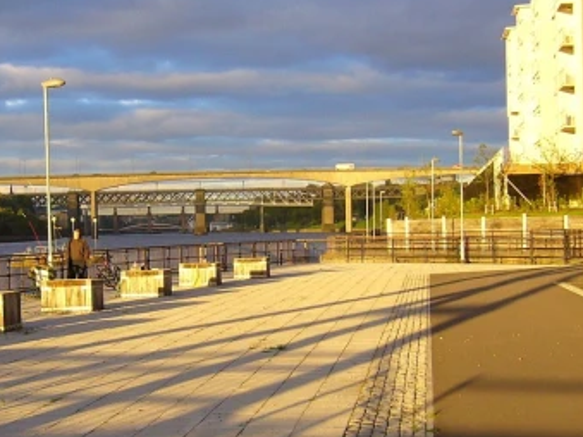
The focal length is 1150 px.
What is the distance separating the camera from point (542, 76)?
75.0m

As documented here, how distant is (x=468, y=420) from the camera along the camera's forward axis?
9907 mm

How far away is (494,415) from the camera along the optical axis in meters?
10.1

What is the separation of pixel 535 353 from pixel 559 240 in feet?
106

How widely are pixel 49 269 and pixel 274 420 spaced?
1792cm

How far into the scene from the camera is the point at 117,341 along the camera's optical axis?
16.4 meters

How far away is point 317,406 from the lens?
10.6 meters

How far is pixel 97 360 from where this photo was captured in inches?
559

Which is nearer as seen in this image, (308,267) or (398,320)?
(398,320)

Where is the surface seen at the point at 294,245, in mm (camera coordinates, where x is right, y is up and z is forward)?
(132, -1218, 52529)

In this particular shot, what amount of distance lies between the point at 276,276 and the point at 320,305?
12455 mm

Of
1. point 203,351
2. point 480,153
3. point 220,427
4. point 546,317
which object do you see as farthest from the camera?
point 480,153

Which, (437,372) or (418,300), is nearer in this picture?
(437,372)

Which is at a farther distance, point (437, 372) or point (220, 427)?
point (437, 372)

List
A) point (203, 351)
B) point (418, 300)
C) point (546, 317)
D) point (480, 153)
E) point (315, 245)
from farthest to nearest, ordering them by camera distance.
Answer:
point (480, 153) → point (315, 245) → point (418, 300) → point (546, 317) → point (203, 351)

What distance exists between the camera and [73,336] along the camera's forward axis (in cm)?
1711

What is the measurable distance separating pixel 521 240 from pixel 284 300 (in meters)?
24.1

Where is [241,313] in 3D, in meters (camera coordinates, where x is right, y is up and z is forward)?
(-0.93, -1.77, 21.30)

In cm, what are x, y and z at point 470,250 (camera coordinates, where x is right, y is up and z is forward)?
(727, -132, 4807)

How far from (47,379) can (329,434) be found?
434cm

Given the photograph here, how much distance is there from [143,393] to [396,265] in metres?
32.9

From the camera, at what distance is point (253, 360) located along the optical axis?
558 inches

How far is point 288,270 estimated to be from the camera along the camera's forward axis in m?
39.7
